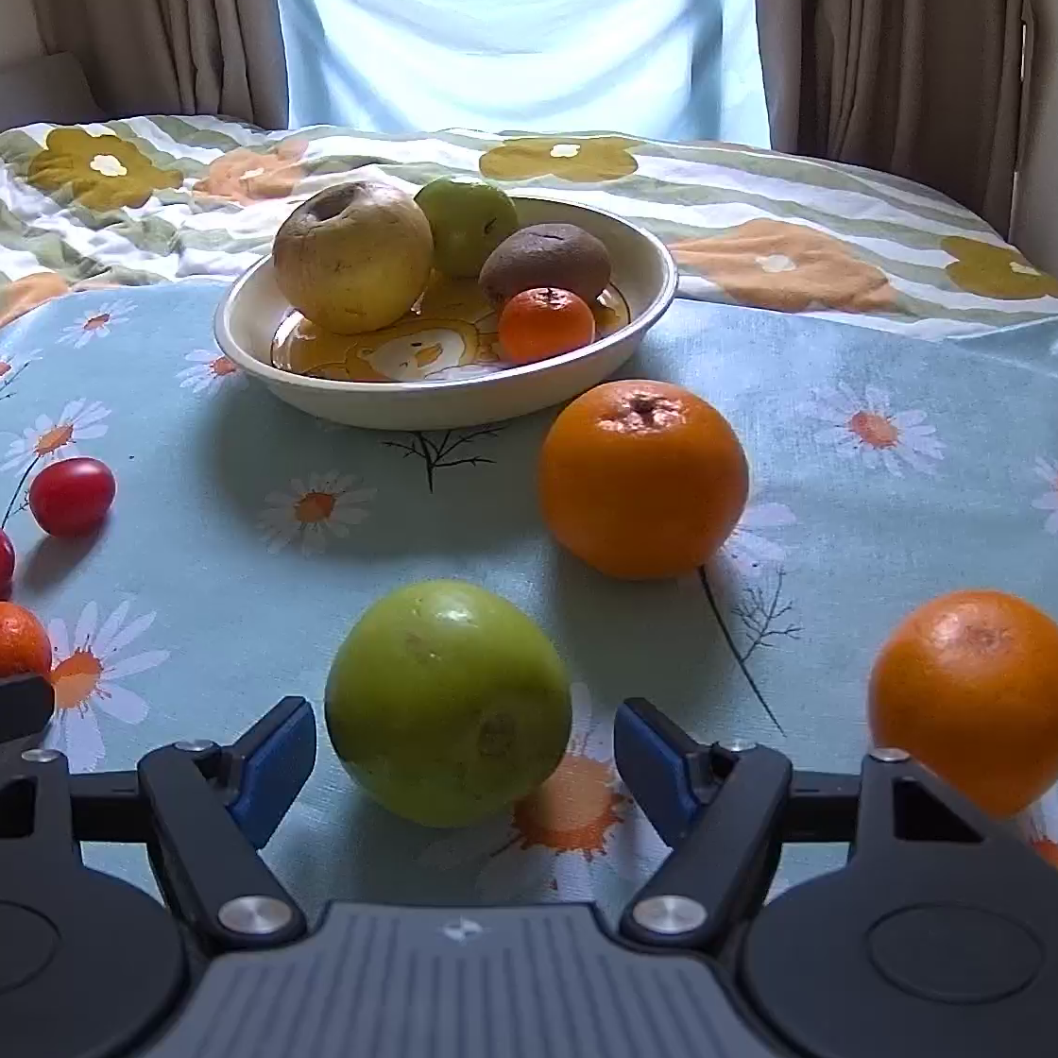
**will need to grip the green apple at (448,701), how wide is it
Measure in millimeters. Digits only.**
45

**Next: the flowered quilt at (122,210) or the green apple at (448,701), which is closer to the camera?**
green apple

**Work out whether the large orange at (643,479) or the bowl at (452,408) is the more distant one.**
bowl

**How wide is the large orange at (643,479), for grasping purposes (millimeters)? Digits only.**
59

